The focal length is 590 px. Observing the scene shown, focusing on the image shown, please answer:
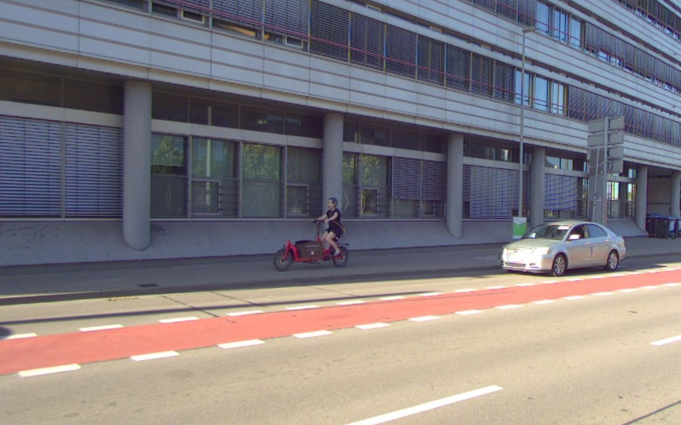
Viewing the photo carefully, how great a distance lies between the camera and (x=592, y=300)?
33.7ft

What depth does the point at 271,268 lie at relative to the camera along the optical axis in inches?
577

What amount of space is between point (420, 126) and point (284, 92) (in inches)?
262

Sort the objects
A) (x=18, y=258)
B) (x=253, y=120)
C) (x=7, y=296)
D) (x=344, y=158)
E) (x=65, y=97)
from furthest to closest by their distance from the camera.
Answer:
(x=344, y=158)
(x=253, y=120)
(x=65, y=97)
(x=18, y=258)
(x=7, y=296)

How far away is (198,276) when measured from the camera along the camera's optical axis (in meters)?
13.1

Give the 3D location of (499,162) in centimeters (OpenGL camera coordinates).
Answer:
(687, 209, -2470)

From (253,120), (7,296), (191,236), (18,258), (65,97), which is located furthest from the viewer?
(253,120)

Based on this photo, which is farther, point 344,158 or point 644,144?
point 644,144

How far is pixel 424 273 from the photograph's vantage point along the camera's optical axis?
602 inches

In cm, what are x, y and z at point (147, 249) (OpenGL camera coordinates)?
(-459, -85, -1473)

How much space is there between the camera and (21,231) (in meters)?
13.5

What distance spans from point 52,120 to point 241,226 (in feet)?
17.0

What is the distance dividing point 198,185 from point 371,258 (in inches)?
209

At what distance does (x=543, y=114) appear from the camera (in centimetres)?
2488

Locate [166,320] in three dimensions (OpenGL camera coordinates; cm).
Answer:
(-247, -149, -873)

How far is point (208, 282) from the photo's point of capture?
12441 millimetres

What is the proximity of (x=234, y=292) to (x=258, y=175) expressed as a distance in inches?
259

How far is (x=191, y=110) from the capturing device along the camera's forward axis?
1627cm

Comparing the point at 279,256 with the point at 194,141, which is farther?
the point at 194,141

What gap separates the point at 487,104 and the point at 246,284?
1332cm

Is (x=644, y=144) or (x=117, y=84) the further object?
(x=644, y=144)

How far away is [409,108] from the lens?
64.2ft

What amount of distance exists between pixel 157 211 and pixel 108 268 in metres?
2.23
